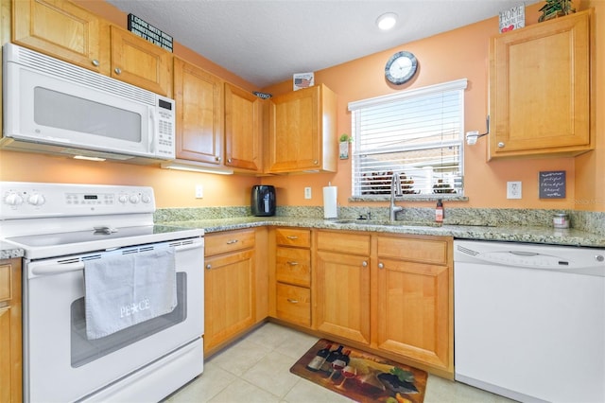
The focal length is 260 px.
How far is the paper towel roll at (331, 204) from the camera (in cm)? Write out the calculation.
Edges: (330, 185), (330, 219)
Actual size ≈ 31.6 cm
Size in pixels = 219 - 185 = 34 px
Distance = focal length * actual size / size in pixels = 260 * 31.6 / 34 = 241.6 cm
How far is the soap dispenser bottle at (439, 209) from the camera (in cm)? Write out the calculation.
Edges: (439, 198), (439, 223)
Actual size ≈ 18.6 cm
Size in pixels = 223 - 198 = 25 px
Distance = focal length * actual size / size in pixels = 260 * 18.6 / 25 = 193.4 cm
